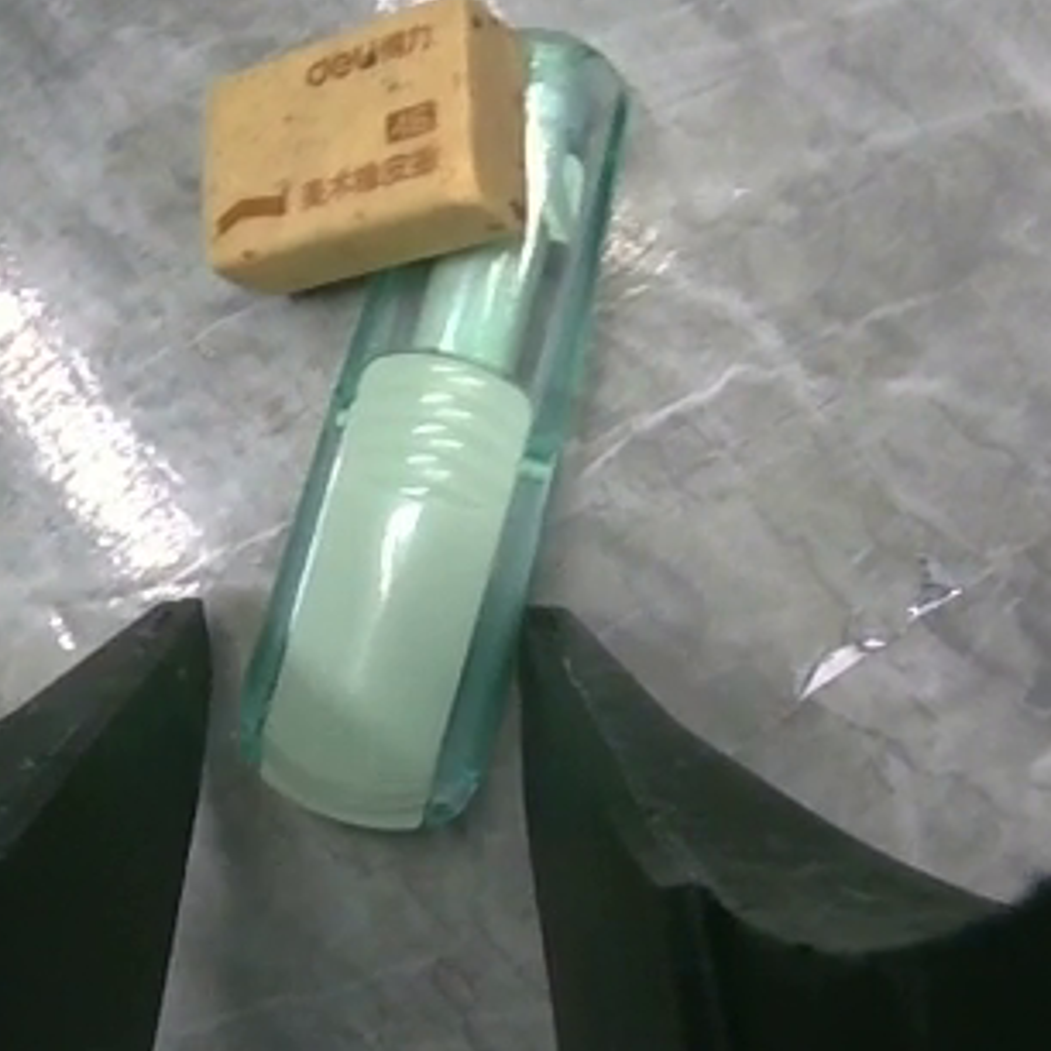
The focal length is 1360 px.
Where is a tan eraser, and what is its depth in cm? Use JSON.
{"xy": [365, 152], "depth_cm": 13.1}
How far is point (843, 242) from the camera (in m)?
0.149
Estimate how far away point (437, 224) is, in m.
0.131
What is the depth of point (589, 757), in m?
0.102
